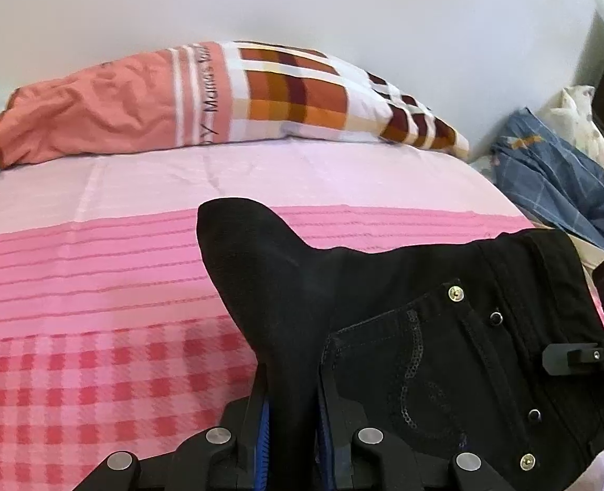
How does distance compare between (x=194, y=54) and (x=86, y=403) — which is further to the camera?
(x=194, y=54)

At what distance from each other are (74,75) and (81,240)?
29.9 cm

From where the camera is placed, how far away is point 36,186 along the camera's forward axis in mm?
290

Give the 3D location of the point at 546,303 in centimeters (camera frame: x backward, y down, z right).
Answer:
(-15.8, 3.0, 15.4)

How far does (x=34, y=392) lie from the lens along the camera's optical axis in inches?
5.53

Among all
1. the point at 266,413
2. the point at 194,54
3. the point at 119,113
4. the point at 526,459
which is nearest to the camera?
the point at 266,413

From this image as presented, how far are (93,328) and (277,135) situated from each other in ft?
1.22

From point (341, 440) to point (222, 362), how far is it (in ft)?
0.47

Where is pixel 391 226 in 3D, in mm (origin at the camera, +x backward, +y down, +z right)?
(-372, -24, 105)

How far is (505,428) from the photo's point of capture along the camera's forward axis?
0.12 meters

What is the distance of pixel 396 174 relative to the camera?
490 millimetres

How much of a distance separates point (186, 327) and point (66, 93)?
360mm

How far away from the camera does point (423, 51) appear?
1.994ft

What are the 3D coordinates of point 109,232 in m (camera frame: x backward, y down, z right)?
(-0.265, -0.017, -0.179)

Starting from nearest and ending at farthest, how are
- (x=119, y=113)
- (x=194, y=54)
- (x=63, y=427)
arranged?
(x=63, y=427)
(x=119, y=113)
(x=194, y=54)

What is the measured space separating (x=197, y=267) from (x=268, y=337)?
169mm

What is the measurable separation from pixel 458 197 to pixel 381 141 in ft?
0.58

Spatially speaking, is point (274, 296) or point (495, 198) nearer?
point (274, 296)

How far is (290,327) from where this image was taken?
0.11 metres

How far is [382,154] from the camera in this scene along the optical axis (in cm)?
53.6

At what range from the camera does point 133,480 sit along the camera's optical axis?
5.6 cm

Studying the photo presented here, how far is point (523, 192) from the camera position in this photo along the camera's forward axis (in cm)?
70.7

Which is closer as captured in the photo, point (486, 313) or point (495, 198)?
point (486, 313)
